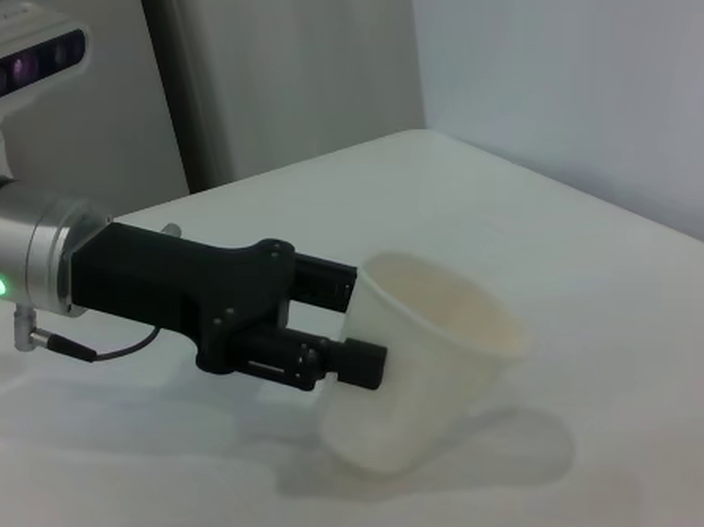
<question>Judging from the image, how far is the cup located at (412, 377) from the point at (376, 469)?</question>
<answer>Roughly 6.3 centimetres in a straight line.</answer>
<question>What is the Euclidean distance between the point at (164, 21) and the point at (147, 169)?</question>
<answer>Best guess: 34.0 centimetres.</answer>
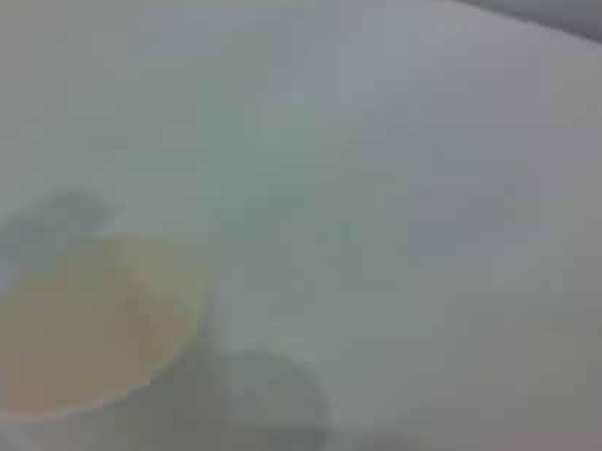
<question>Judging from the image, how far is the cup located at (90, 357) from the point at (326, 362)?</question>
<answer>Roughly 8.8 centimetres in a straight line.</answer>
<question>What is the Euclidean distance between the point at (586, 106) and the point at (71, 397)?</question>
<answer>Best guess: 26.3 centimetres.</answer>
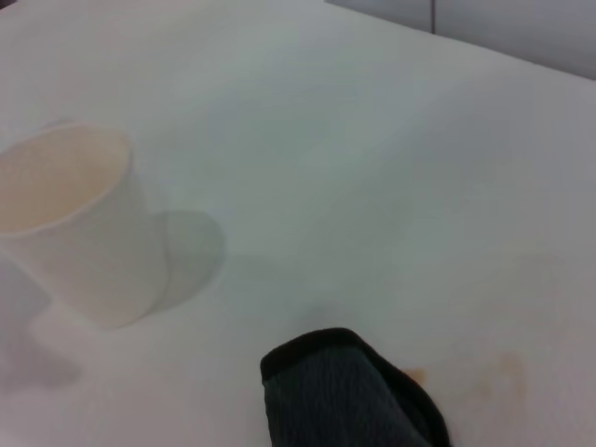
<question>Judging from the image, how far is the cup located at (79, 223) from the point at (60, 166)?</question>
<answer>Roughly 6.4 centimetres in a straight line.</answer>
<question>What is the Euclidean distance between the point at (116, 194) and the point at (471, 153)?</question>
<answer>Best guess: 20.5 centimetres.</answer>
